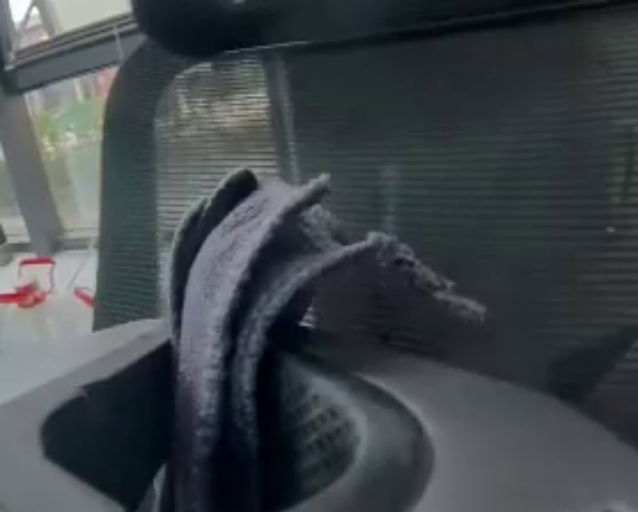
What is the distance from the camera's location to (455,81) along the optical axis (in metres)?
0.17

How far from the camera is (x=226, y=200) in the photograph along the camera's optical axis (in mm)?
99

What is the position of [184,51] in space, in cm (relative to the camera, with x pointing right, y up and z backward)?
(-8.2, 12.9, -18.5)

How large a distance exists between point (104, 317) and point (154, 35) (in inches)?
8.46

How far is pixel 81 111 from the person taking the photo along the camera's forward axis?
924 mm

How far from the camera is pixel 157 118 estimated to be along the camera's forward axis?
0.25 m

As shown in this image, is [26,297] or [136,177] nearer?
[136,177]

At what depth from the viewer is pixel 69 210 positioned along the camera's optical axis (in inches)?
44.25

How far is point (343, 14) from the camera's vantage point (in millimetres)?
163

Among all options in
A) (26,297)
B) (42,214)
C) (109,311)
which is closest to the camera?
(109,311)

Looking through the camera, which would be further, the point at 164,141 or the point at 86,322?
the point at 86,322

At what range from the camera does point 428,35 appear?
0.17 meters

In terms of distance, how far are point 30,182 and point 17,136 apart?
18.3cm

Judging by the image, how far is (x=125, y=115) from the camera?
24.6cm

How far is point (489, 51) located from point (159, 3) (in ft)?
0.63

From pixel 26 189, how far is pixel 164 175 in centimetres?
116.5

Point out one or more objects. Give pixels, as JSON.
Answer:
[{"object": "dark grey cloth", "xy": [237, 315]}]

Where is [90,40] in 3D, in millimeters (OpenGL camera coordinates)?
(-665, 625, -750)
